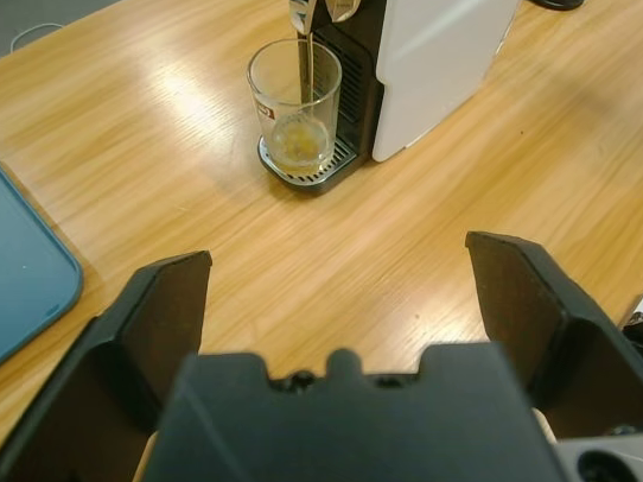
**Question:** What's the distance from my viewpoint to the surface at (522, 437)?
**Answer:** 4.2 centimeters

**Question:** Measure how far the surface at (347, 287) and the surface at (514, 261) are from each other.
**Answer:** 22.8 centimeters

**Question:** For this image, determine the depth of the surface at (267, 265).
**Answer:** 32.5 centimeters

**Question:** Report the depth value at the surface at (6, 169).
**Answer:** 36.9 centimeters

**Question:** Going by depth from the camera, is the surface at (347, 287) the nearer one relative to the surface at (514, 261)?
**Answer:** no

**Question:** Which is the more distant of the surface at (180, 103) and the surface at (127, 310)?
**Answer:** the surface at (180, 103)

